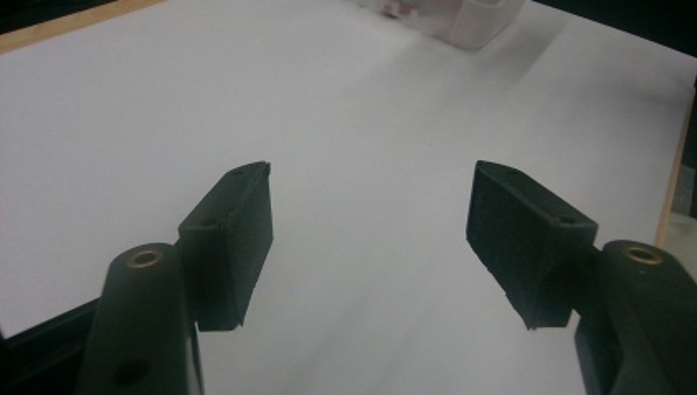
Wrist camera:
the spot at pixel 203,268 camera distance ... 7.4 centimeters
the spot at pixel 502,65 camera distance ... 37.6 centimeters
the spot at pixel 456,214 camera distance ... 24.4 centimeters
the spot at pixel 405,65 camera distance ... 35.8 centimeters
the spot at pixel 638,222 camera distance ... 25.6 centimeters
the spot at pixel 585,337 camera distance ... 6.8 centimeters
